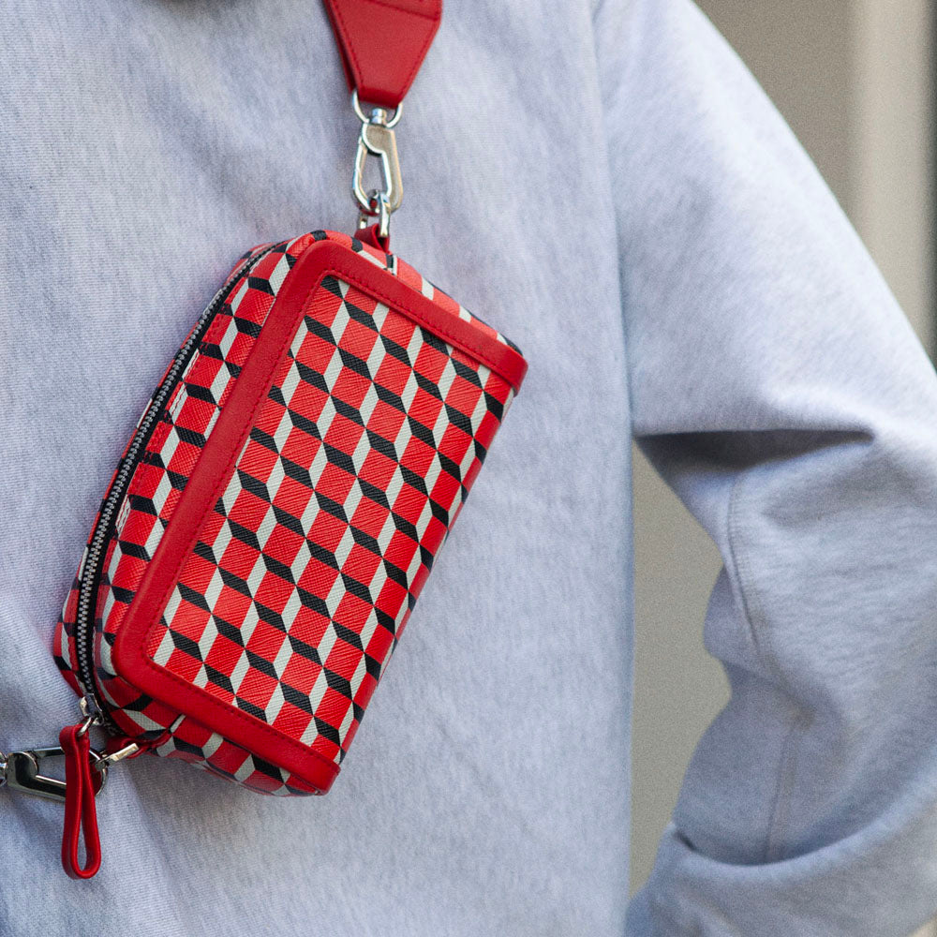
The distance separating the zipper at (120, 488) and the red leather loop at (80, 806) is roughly 11 cm.
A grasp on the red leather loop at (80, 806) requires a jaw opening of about 1 cm.
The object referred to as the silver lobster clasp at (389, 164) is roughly 5 cm long.
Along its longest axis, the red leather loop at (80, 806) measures 5 cm.
